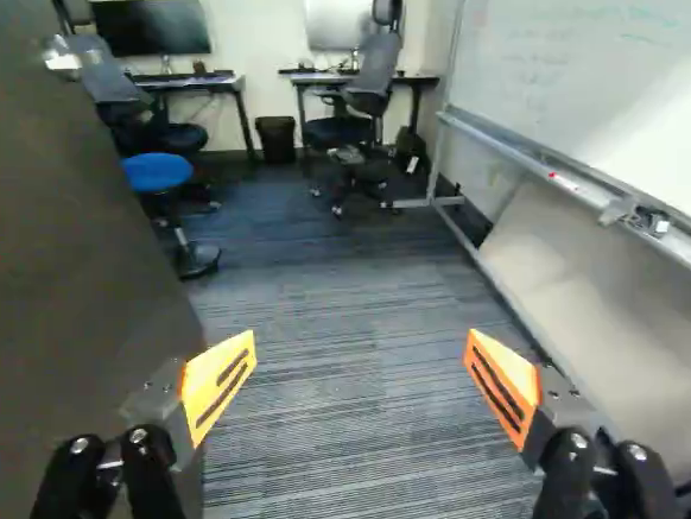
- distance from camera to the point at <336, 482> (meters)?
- Roughly 0.801 m.
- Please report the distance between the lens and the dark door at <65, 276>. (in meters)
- Somewhere near 0.453 m.
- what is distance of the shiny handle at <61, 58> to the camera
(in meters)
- Looks like 0.565 m.
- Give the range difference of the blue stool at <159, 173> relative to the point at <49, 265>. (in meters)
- Estimated 0.790 m.
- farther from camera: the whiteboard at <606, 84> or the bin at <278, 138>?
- The bin, by depth.
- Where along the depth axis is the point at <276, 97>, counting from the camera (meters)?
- 2.787 m, roughly.
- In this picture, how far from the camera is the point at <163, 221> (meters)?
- Its depth is about 1.910 m.
